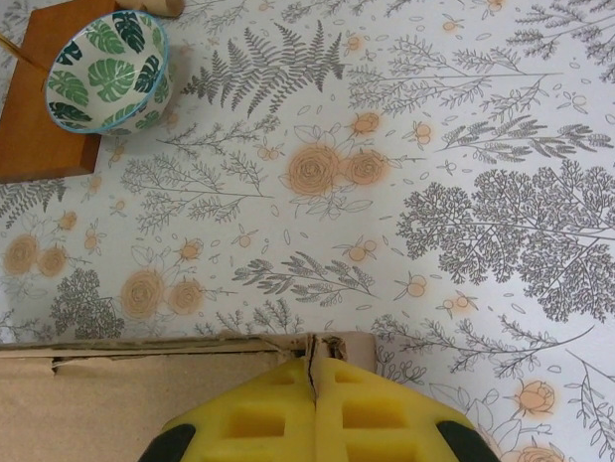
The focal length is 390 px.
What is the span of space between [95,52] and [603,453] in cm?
48.9

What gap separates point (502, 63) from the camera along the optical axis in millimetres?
294

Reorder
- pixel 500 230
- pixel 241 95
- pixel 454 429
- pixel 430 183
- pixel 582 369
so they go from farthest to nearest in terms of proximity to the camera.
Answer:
1. pixel 241 95
2. pixel 430 183
3. pixel 500 230
4. pixel 582 369
5. pixel 454 429

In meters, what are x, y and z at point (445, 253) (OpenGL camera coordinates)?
(0.094, -0.016, -0.264)

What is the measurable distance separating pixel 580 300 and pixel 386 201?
0.137m

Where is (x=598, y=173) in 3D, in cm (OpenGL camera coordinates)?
(19.3, 3.8, -25.2)

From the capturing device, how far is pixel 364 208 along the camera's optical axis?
0.289 meters

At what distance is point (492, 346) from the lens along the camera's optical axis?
0.240m

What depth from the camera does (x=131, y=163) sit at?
363mm

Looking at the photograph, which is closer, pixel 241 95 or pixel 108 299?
pixel 108 299

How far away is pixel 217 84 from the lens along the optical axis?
363mm

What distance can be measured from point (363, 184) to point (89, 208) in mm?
255

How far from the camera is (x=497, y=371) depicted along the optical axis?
235 millimetres

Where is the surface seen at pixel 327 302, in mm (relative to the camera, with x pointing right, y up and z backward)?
(14, -51, -276)

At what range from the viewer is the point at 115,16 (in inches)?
13.66

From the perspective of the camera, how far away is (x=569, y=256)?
9.56 inches

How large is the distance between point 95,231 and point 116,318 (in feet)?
0.284

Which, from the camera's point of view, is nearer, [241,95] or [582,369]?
[582,369]

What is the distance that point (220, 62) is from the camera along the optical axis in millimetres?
371

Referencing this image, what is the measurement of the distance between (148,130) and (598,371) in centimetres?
39.6

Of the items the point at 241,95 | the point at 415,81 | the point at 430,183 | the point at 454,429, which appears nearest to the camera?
the point at 454,429

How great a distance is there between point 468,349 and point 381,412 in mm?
197

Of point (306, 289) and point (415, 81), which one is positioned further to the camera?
point (415, 81)
